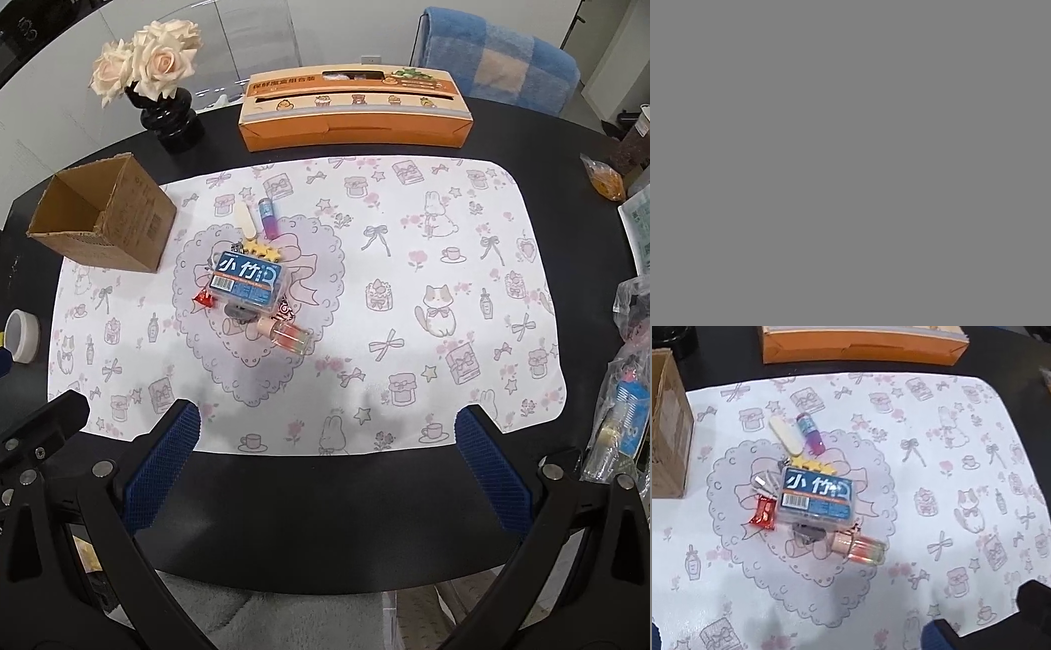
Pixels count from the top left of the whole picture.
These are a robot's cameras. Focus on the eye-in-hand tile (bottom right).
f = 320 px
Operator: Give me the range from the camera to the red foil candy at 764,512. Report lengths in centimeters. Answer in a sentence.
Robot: Relative to the camera, the red foil candy at 764,512 sits at a depth of 34.2 cm.
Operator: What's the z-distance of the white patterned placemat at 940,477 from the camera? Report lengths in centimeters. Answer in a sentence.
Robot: The camera is separated from the white patterned placemat at 940,477 by 43.9 cm.
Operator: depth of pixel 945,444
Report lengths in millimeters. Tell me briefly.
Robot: The z-distance from the camera to pixel 945,444 is 463 mm.
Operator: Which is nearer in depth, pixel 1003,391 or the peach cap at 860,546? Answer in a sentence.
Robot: In the comparison between pixel 1003,391 and the peach cap at 860,546, the closer to the camera is the peach cap at 860,546.
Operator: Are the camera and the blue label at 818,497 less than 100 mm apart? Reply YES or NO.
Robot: NO.
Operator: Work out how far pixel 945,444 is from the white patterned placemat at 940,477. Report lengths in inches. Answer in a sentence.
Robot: The real-world distance between pixel 945,444 and the white patterned placemat at 940,477 is approximately 2.3 in.
